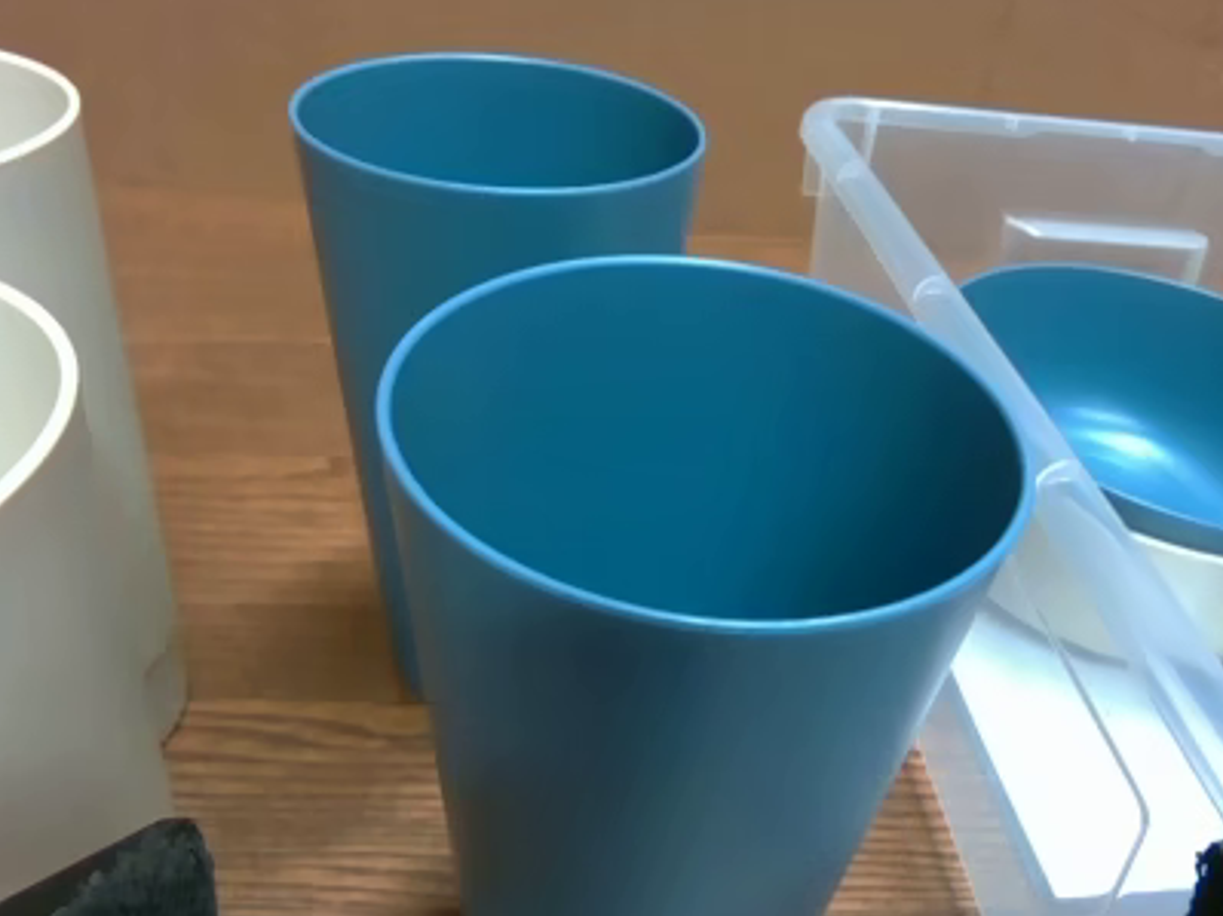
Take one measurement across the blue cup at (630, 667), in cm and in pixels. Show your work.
Real span ≈ 7.7 cm
Edges: (431, 702), (975, 607)
Apparent span = √((975 − 431)² + (702 − 607)²) = 552 px
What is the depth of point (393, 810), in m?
0.269
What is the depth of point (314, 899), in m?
0.246
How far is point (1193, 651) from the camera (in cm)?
16.6
